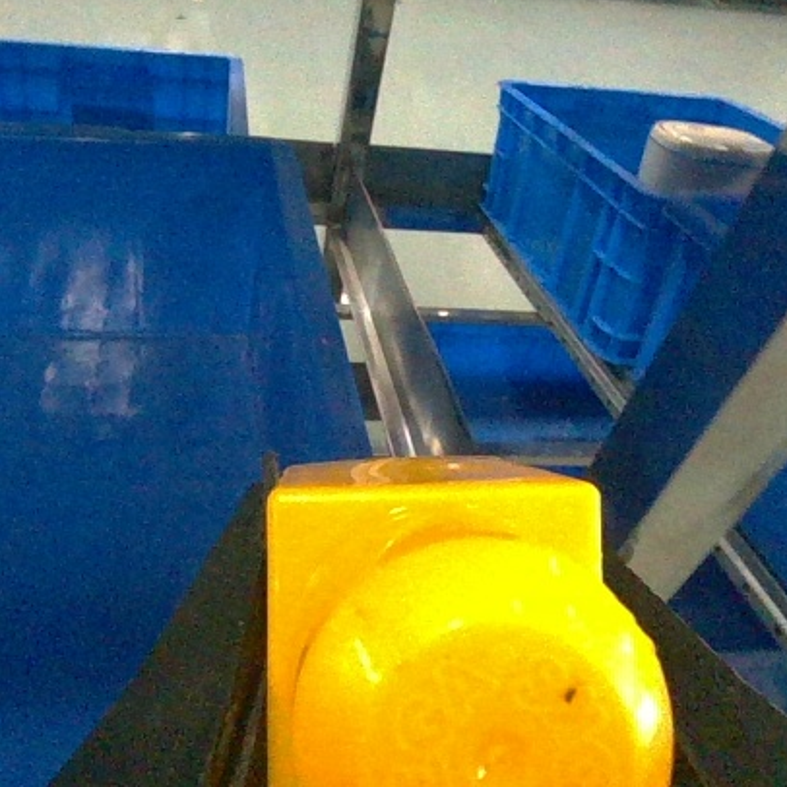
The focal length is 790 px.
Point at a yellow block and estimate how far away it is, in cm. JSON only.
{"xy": [444, 623], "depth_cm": 6.1}
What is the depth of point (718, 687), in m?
0.065
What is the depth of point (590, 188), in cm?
75.1
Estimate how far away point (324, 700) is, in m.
0.064
